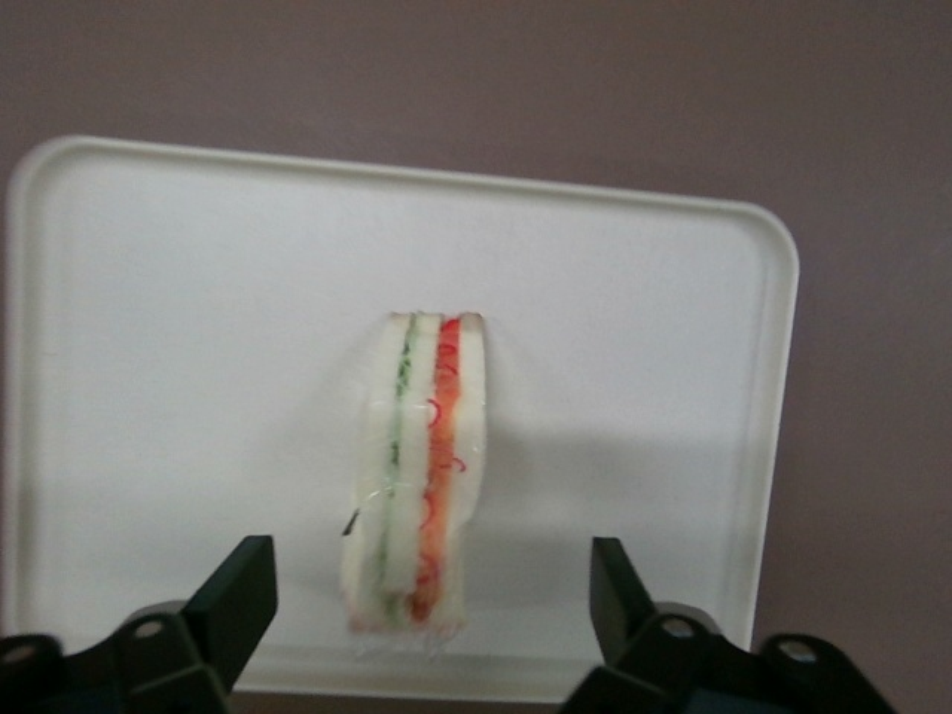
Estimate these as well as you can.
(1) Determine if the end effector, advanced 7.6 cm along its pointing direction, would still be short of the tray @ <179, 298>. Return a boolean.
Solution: true
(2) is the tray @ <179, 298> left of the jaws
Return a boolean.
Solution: true
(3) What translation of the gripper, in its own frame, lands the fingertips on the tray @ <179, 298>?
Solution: 13.1 cm left, 6.5 cm up, 12.4 cm forward
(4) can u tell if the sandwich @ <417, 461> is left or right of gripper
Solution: left
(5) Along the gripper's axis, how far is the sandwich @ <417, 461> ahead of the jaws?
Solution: approx. 6.5 cm
